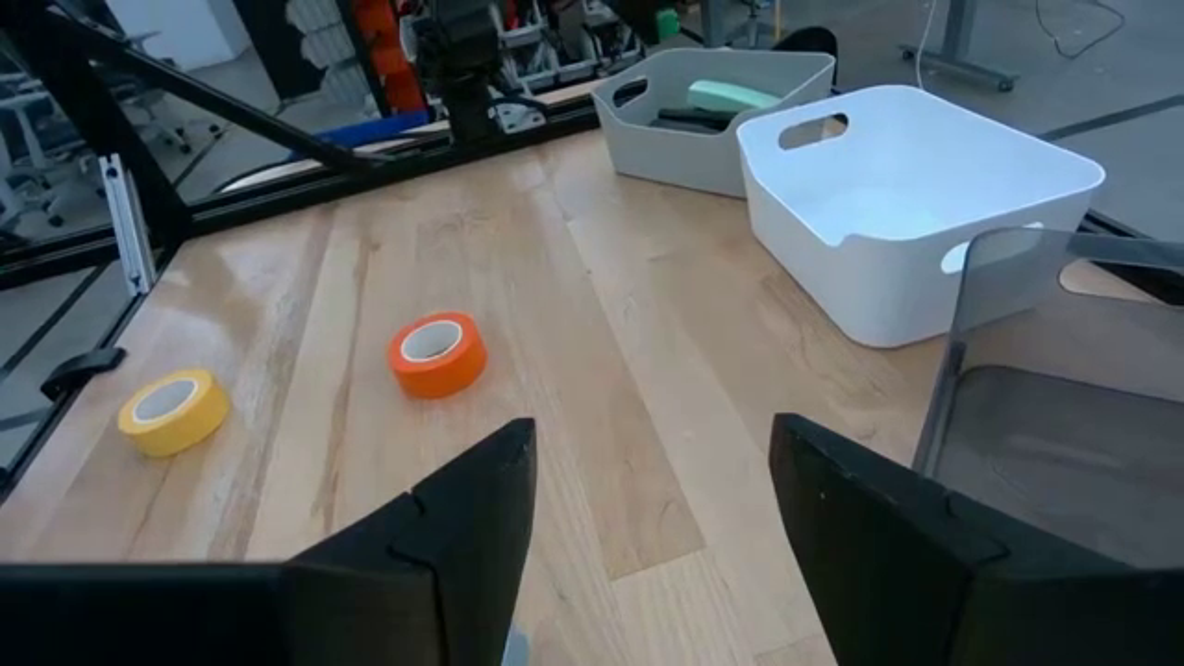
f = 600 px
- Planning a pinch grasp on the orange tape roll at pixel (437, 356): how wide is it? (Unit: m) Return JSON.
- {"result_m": 0.059}
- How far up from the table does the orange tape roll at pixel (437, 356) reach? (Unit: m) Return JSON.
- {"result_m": 0.026}
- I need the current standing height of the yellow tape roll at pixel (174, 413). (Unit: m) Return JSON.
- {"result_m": 0.027}
